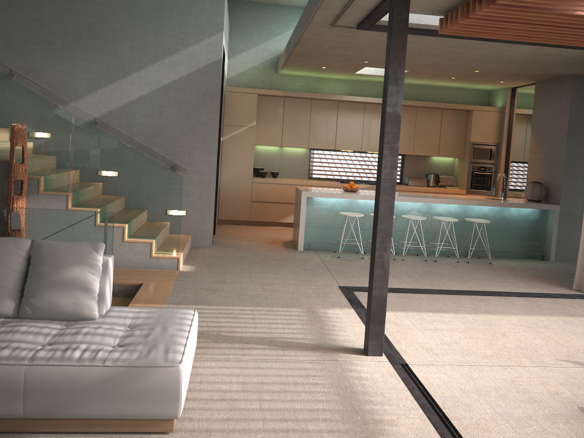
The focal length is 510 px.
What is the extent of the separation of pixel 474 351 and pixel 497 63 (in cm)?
465

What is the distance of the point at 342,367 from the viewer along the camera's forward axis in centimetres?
378

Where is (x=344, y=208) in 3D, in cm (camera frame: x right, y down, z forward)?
(81, -16, 782)

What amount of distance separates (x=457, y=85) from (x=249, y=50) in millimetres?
4120

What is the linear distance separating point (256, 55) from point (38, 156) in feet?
16.9

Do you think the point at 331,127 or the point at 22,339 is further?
the point at 331,127

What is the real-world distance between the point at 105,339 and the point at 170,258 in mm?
3102

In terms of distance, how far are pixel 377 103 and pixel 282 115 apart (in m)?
1.86

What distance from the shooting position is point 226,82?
975 centimetres

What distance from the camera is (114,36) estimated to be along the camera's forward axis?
692cm

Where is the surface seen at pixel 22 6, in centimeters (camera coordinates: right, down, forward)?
(-371, -292, 674)

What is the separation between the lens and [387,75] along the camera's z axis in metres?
3.71

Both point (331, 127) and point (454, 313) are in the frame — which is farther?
point (331, 127)

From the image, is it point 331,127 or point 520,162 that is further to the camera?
point 520,162

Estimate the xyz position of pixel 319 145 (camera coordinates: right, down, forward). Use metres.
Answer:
(0.54, -1.43, 9.73)

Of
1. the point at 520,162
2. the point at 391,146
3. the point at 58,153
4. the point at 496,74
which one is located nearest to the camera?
the point at 391,146

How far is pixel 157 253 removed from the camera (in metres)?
6.13

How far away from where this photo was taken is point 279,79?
32.3 ft

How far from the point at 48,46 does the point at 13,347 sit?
17.8ft

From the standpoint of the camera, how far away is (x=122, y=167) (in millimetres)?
5931

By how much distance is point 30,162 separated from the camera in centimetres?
582

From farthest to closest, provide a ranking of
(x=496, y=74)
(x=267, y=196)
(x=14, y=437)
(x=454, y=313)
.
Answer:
(x=267, y=196)
(x=496, y=74)
(x=454, y=313)
(x=14, y=437)

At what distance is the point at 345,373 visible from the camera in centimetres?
369
